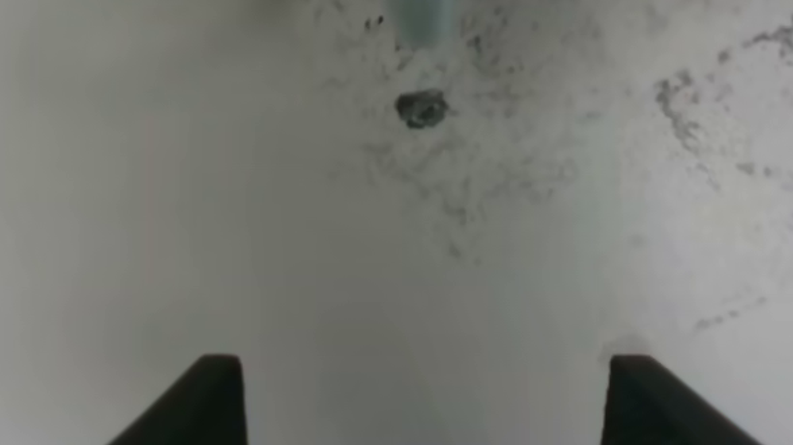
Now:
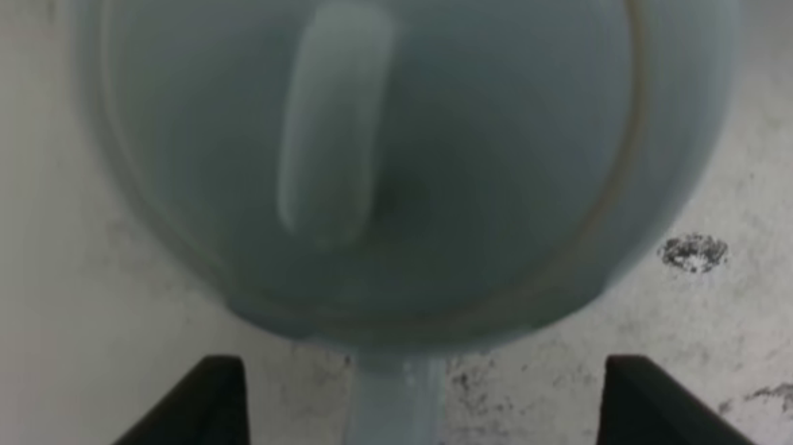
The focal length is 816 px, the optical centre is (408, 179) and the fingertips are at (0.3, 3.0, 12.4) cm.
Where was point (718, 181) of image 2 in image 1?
out of view
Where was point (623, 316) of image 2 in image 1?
out of view
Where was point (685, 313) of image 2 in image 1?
out of view
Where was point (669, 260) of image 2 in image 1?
out of view
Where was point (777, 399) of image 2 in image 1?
[775, 44]
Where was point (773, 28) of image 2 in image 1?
out of view
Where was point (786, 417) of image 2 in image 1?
[783, 63]
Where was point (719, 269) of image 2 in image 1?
out of view
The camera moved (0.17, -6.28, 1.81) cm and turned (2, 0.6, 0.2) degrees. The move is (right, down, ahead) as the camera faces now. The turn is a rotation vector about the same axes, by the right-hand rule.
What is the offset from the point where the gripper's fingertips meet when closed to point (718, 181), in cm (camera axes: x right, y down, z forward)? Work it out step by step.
In image 1: out of view, so can't triangulate
Depth ≈ 14.9 cm
Right of the camera = (x - centre x) * depth / focal length = (718 - 408) * 14.9 / 816 = 5.7 cm
Down from the camera = (y - centre y) * depth / focal length = (181 - 179) * 14.9 / 816 = 0.0 cm
Offset = (right, down, depth) - fingertips = (5.7, 0.0, 14.9) - (0.3, 3.0, 12.4) = (5.4, -3.0, 2.5) cm
Between the fingers? no
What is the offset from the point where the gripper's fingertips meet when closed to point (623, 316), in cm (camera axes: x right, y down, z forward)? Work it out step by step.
In image 1: out of view, so can't triangulate
Depth ≈ 15.8 cm
Right of the camera = (x - centre x) * depth / focal length = (623 - 408) * 15.8 / 816 = 4.2 cm
Down from the camera = (y - centre y) * depth / focal length = (316 - 179) * 15.8 / 816 = 2.7 cm
Offset = (right, down, depth) - fingertips = (4.2, 2.7, 15.8) - (0.3, 3.0, 12.4) = (3.9, -0.3, 3.4) cm
Between the fingers? no
